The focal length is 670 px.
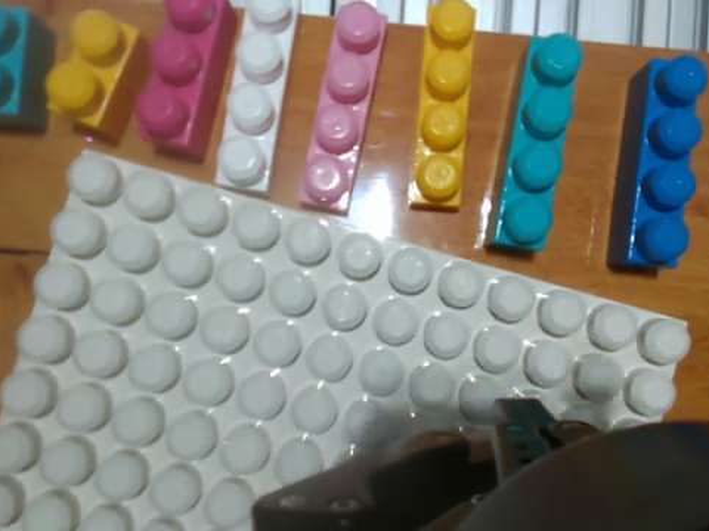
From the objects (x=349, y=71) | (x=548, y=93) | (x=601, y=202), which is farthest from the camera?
(x=601, y=202)

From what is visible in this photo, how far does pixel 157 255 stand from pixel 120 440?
0.350 feet

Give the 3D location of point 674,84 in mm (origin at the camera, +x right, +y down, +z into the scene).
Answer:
(186, -106, 378)

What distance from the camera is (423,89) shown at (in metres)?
0.42

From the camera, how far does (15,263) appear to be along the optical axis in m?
0.43

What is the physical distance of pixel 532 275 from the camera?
426mm

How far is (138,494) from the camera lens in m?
0.40

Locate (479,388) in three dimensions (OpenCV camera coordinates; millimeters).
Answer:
(75, 74, 395)

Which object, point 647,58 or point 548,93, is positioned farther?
point 647,58

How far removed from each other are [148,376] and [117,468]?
5.4 centimetres

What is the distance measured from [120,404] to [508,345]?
227 mm

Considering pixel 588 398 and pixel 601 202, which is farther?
pixel 601 202

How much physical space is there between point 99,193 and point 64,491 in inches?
6.79

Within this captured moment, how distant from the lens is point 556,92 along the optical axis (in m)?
0.38

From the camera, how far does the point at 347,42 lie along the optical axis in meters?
0.41

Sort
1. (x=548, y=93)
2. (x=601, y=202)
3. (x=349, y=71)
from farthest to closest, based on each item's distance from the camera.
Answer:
(x=601, y=202)
(x=349, y=71)
(x=548, y=93)

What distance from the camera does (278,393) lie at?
1.301 ft

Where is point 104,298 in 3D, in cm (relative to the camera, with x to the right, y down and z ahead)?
(-14.2, 1.9, 39.5)

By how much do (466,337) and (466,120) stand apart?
131 millimetres

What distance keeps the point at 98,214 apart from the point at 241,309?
10.0cm

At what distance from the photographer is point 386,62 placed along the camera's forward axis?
1.439ft

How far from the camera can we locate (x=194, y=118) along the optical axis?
40.0 cm

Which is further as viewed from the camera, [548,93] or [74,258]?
[74,258]
